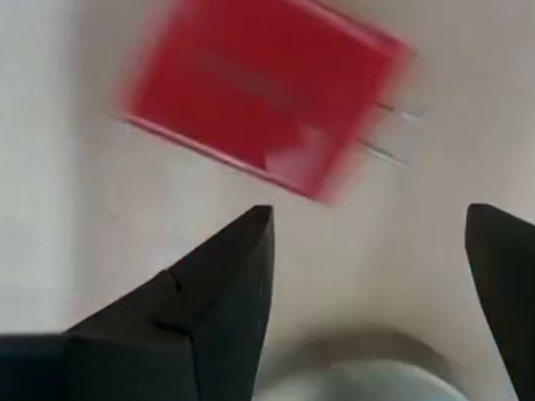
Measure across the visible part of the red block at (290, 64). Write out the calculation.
True size ≈ 4.5 cm
Opposite edges: (243, 171), (319, 1)
Apparent size = √((319 − 243)² + (171 − 1)²) = 186 px
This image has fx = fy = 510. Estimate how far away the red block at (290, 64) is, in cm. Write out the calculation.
Distance from the camera = focal length × true size ÷ apparent size = 510 × 4.5 ÷ 186 = 12.3 cm
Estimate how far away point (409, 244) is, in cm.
17.8
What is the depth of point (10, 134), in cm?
13.6
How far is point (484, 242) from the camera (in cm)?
9.6
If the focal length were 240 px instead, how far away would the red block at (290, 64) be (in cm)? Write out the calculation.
Distance from the camera = focal length × true size ÷ apparent size = 240 × 4.5 ÷ 186 = 5.8 cm
